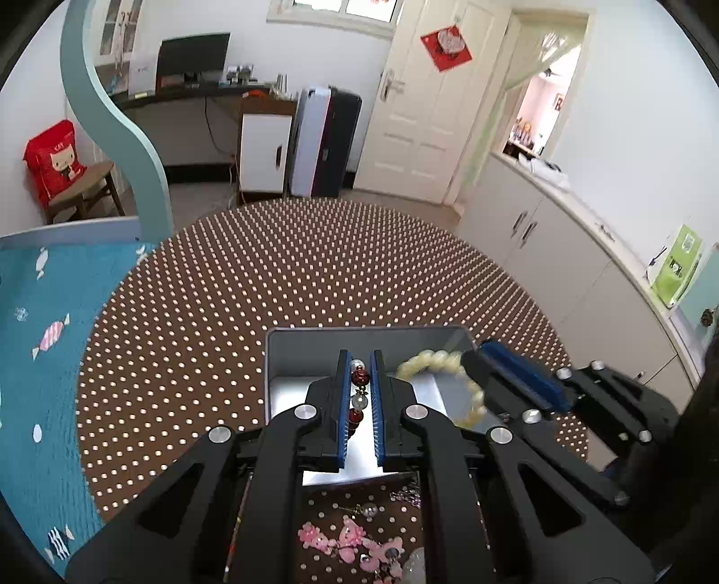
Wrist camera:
Out of pixel <317, 286> and pixel <500, 281>, closest to the camera is pixel <317, 286>.
Of the two, pixel <317, 81> and pixel <367, 508>, the farther is pixel <317, 81>.
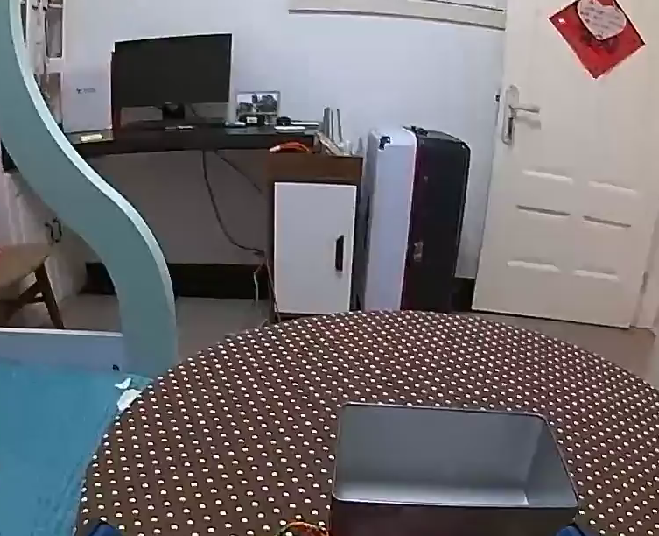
Out of pixel <568, 40> and pixel <526, 469>, closest to the camera is pixel <526, 469>.
Of the two, pixel <648, 491> and pixel <627, 215>, the farther is pixel <627, 215>.
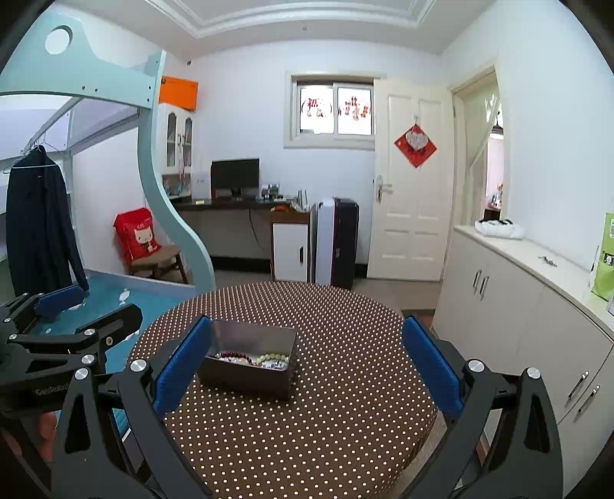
Out of pixel <149, 305> and pixel <476, 216>, closest to the camera is pixel <149, 305>.
Of the two, pixel <308, 423> and pixel <253, 345>, the farther is pixel <253, 345>.
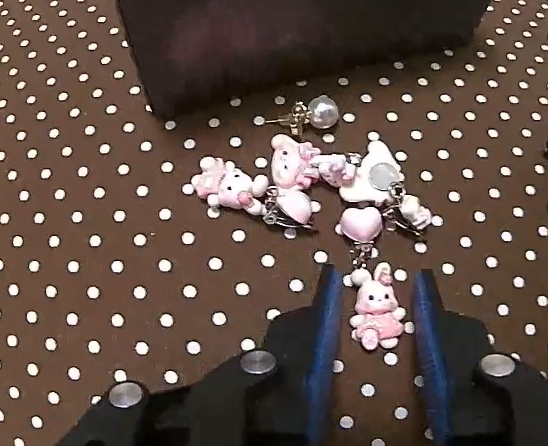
Out of pixel <488, 13> and pixel <110, 132>, closest to the camera is pixel <110, 132>.
